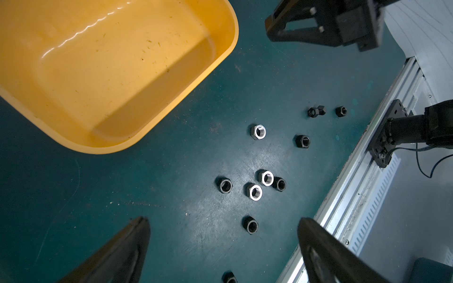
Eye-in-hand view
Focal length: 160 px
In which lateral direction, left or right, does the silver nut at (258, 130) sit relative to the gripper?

Right for the silver nut at (258, 130).

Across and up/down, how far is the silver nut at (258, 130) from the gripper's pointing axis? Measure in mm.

Go 63 millimetres right and 32 millimetres down.

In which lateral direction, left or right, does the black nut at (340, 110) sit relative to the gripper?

Right for the black nut at (340, 110).

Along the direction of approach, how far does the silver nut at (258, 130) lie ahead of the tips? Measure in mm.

199 millimetres more.

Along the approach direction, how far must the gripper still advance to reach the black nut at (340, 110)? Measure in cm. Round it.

Around 28 centimetres forward.

